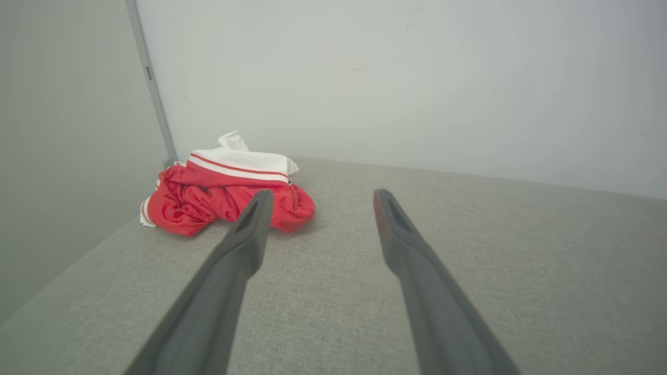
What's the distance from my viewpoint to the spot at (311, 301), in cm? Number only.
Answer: 23.3
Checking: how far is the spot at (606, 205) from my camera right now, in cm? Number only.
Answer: 36.8
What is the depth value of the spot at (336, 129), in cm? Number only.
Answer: 70.5
